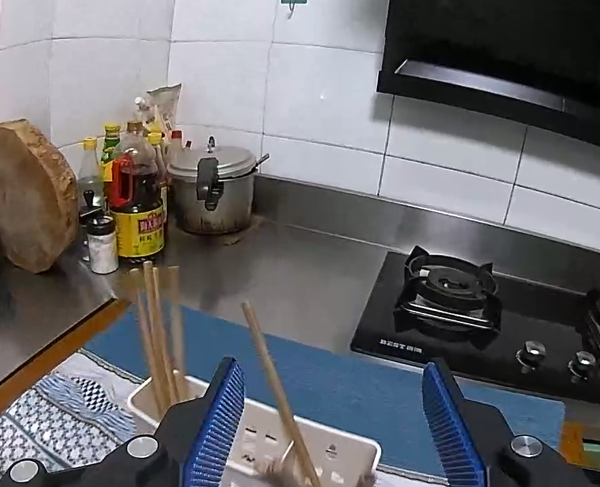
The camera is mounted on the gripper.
When point (560, 8) and point (15, 416) are compared by camera distance, the farther is point (560, 8).
Along the camera's viewing axis, point (554, 187) is 88 centimetres out.
Along the viewing axis, point (508, 189) lies beyond point (54, 337) by 33 centimetres.
The straight-line distance between point (554, 187) and point (54, 337) is 110 centimetres.
The estimated depth of point (419, 368) from the camera is 62 centimetres.
